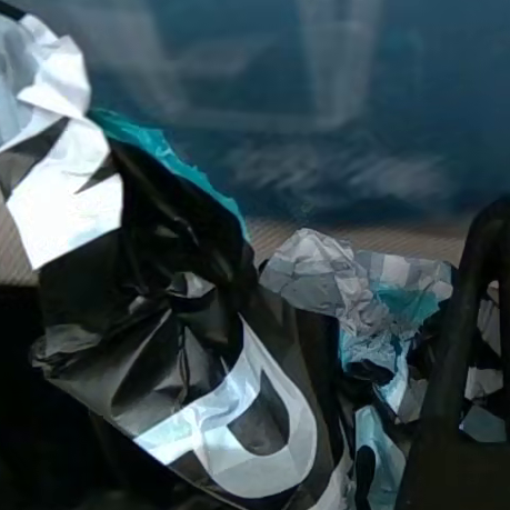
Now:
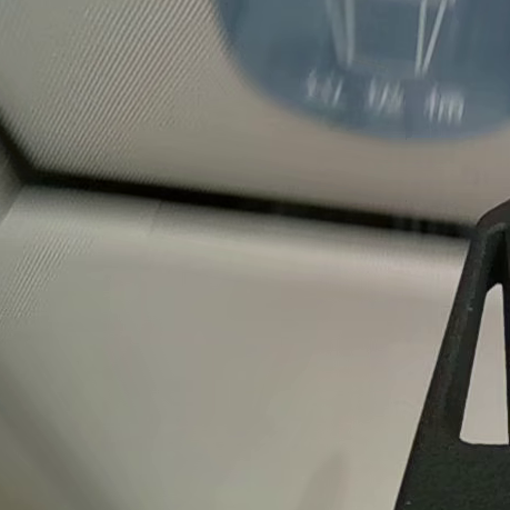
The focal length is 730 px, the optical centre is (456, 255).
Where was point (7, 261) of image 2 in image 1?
out of view
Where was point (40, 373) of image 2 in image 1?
out of view
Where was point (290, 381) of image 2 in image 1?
out of view
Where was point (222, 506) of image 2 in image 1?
out of view
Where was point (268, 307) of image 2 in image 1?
out of view
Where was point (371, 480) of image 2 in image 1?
out of view
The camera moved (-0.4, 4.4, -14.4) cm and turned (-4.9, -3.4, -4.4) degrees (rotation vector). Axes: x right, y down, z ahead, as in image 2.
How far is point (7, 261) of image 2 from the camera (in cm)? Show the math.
Match in image 1: out of view, so can't triangulate
Estimated depth ≈ 27.7 cm
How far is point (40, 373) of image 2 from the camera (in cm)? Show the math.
Match in image 1: out of view, so can't triangulate
Estimated depth ≈ 34.2 cm
